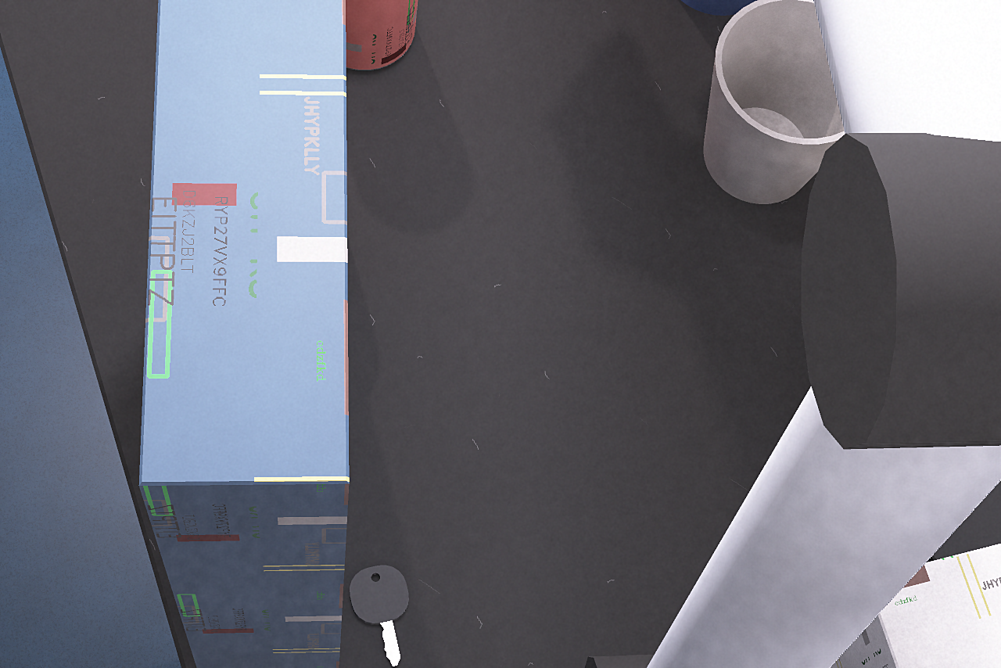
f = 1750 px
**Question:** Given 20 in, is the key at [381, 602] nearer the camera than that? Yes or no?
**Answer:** No

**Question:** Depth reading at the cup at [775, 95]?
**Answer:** 34.7 in

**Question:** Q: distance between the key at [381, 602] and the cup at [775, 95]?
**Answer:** 12.8 in

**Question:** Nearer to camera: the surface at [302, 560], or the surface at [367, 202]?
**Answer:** The surface at [302, 560]

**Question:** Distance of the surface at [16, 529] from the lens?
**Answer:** 57.2 in

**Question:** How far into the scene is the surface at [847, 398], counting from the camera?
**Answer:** 11.7 in

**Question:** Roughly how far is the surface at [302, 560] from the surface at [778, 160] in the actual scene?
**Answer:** 14.4 in

